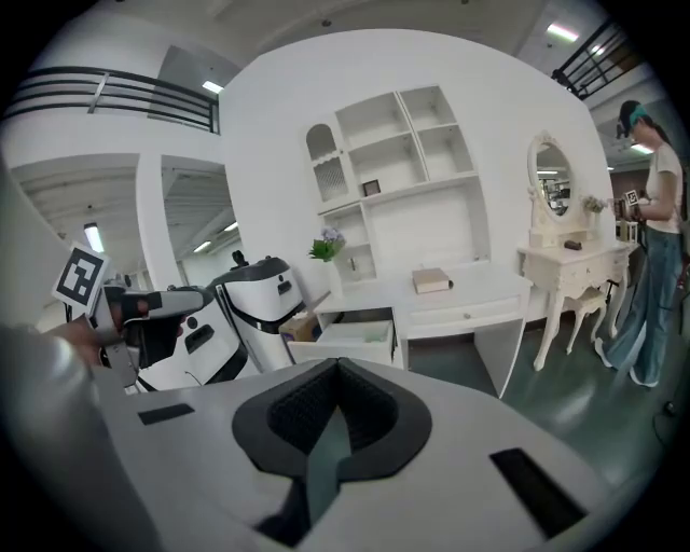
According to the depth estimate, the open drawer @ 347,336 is 848 mm from the camera.
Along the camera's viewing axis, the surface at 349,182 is 888 mm out.
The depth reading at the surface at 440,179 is 741 mm.
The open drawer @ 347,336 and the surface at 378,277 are 417 mm apart.
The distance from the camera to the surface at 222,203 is 2520 mm.
